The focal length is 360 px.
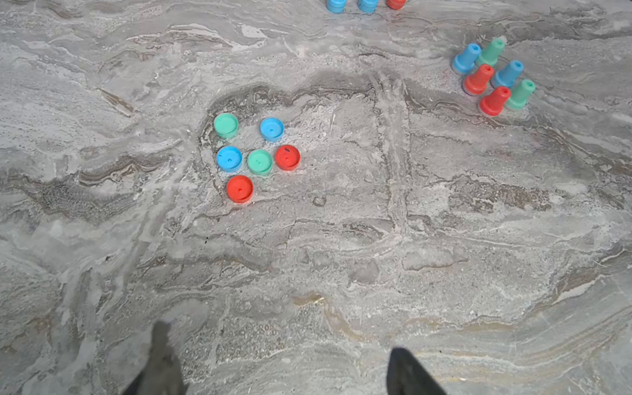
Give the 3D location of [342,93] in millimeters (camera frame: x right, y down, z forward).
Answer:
(30, -119, 430)

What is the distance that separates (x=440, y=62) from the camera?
48.0 cm

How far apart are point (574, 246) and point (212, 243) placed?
0.37m

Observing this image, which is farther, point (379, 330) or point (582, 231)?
point (582, 231)

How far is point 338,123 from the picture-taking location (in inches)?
16.19

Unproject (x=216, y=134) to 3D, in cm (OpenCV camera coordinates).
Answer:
(-10.9, -6.4, 37.5)

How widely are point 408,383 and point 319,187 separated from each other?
29.0 cm

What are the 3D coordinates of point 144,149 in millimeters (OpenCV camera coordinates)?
(-178, -47, 352)

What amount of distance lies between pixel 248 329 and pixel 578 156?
1.392 feet

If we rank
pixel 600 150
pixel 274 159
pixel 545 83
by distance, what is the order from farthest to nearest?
1. pixel 545 83
2. pixel 600 150
3. pixel 274 159

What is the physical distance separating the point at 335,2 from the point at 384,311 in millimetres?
373

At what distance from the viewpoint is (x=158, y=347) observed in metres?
0.29

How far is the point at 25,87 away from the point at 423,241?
44.6 centimetres

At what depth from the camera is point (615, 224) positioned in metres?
0.42

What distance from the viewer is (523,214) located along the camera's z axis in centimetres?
40.8

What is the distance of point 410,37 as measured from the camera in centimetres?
49.1

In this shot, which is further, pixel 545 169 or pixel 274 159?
pixel 545 169

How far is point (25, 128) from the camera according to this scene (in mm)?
336

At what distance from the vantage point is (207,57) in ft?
1.36

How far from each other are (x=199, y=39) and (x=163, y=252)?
254 millimetres

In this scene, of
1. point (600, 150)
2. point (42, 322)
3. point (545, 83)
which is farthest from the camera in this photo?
point (545, 83)

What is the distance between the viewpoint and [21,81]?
0.35 meters

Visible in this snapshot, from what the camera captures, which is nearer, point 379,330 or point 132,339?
point 132,339
